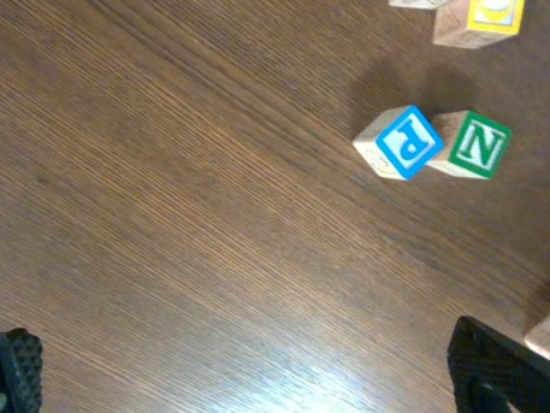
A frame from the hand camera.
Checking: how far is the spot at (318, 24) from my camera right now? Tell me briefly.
The camera is separated from the spot at (318, 24) by 23.3 cm.

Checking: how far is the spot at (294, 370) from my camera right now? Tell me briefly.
The camera is separated from the spot at (294, 370) by 25.9 cm.

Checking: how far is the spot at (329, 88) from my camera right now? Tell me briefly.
The camera is separated from the spot at (329, 88) by 23.9 cm.

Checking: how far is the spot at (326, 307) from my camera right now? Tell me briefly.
The camera is separated from the spot at (326, 307) by 25.8 cm.

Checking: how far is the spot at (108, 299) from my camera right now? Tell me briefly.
The camera is separated from the spot at (108, 299) by 22.8 cm.

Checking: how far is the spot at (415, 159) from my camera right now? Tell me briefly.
The camera is separated from the spot at (415, 159) by 22.4 cm.

